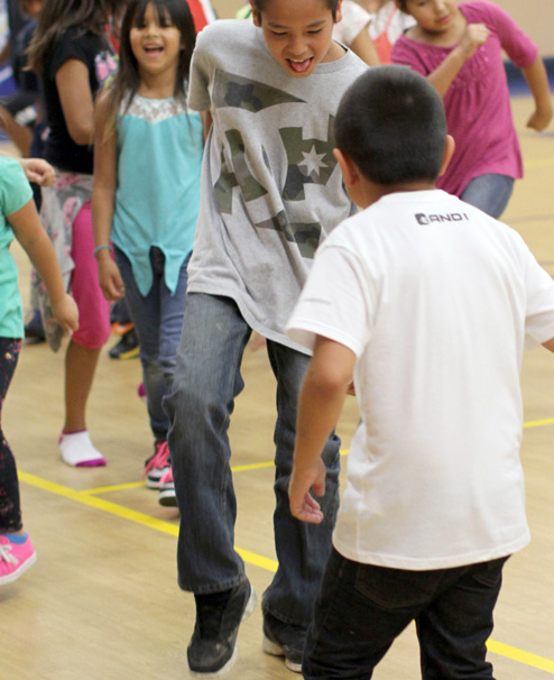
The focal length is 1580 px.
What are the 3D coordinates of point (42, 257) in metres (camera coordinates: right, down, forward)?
(-0.63, -0.22, 4.26)

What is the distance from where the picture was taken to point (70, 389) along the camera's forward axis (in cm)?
539

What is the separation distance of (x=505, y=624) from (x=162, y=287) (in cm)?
169

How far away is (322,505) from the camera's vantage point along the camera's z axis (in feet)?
11.4

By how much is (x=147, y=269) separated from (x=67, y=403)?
30.6 inches

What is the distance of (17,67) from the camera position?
720cm

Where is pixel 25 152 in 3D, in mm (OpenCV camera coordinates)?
(-1220, -910, 7732)

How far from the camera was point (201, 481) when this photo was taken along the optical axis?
3.38 m

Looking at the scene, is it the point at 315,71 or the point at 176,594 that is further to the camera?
the point at 176,594

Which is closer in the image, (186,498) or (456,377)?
(456,377)

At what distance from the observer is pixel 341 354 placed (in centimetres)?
230

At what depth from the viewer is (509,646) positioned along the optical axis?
3586 millimetres

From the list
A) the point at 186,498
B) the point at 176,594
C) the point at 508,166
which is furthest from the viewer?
the point at 508,166

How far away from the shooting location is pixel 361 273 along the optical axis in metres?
2.33

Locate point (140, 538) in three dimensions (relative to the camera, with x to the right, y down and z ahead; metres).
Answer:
(-0.39, 0.57, 4.55)

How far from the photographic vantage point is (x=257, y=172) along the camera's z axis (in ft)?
11.2

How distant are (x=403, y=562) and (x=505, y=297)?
1.43 ft

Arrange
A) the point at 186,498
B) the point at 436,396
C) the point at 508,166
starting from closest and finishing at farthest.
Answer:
1. the point at 436,396
2. the point at 186,498
3. the point at 508,166

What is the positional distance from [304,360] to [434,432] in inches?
40.3

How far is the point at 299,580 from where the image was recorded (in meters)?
3.50

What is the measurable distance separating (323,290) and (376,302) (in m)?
0.08

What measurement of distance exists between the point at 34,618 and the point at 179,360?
0.93 m
